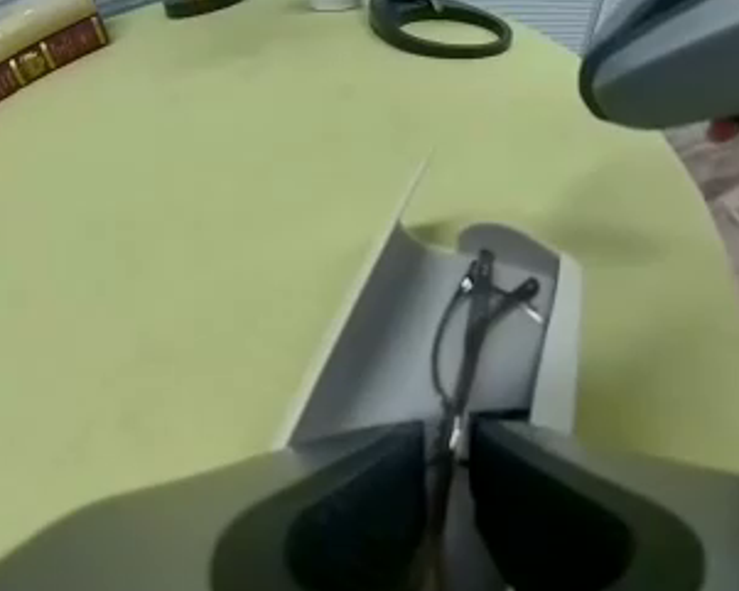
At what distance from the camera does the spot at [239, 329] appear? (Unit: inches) 6.7 inches
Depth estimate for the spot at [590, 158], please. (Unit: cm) 21.6 centimetres
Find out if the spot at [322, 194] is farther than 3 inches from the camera yes
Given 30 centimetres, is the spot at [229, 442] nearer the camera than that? yes
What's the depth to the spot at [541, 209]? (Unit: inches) 7.6 inches
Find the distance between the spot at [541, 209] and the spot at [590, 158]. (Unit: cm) 7.4 centimetres
